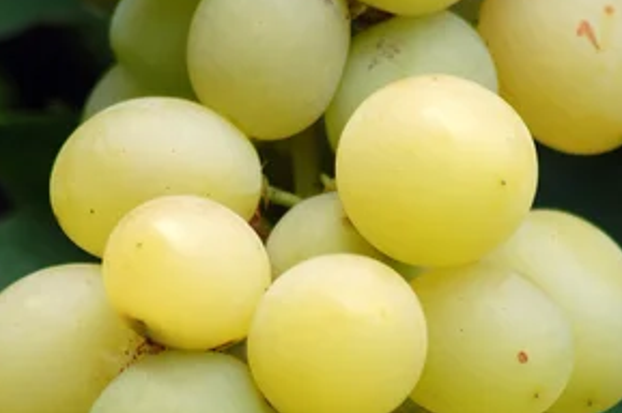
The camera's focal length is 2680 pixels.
[INFO] depth reading for the green grape located at [149, 166]: 27.8 cm
[INFO] sensor-to-spot at [577, 78] distance: 30.1 cm
[INFO] the spot at [453, 386] depth estimate: 27.5 cm
[INFO] lens-to-spot at [487, 325] distance: 27.5 cm
[INFO] the spot at [453, 386] to the green grape located at [149, 166] straight line: 3.9 cm
